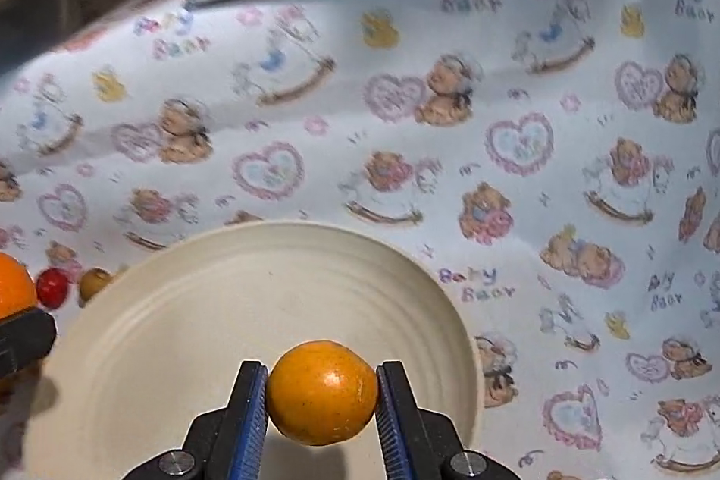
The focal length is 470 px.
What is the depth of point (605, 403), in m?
0.176
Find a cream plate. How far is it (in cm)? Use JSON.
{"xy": [154, 353], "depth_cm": 21.8}
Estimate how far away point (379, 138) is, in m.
0.224
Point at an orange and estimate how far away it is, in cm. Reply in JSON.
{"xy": [319, 387], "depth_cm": 10.7}
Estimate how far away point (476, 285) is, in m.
0.225
